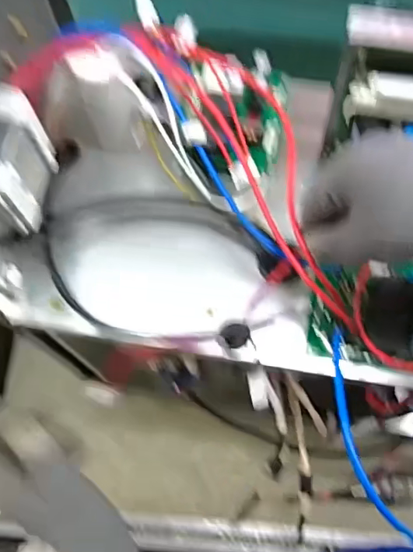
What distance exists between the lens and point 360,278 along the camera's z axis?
1.421 feet

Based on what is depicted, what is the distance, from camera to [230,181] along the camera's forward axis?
44.2 centimetres

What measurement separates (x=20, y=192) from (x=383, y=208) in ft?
0.82

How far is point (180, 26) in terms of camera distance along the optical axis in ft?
1.49

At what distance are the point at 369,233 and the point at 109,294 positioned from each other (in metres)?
0.28

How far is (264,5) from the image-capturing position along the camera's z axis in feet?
3.12

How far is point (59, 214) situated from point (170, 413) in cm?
30.4

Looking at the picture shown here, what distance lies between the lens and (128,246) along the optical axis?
0.51 meters

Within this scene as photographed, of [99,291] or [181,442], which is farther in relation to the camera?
[181,442]

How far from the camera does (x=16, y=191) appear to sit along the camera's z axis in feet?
1.26

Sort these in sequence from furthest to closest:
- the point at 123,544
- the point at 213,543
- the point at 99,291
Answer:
the point at 213,543 > the point at 99,291 > the point at 123,544

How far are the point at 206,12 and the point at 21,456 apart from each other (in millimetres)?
852

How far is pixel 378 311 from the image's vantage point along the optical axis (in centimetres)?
43.0

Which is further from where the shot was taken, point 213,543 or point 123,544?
point 213,543

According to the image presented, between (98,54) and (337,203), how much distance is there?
21.5 cm

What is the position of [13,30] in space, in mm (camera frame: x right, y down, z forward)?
(-148, -182, 450)

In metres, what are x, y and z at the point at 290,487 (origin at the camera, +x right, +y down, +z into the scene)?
(0.095, 0.242, 0.544)

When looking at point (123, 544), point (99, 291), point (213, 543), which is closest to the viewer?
point (123, 544)

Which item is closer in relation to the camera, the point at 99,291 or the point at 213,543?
the point at 99,291

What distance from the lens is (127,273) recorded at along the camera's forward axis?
51.9cm

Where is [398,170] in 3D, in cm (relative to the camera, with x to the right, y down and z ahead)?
(11.1, -5.7, 30.7)

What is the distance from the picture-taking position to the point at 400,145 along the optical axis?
331mm

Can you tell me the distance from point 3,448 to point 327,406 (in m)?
0.38
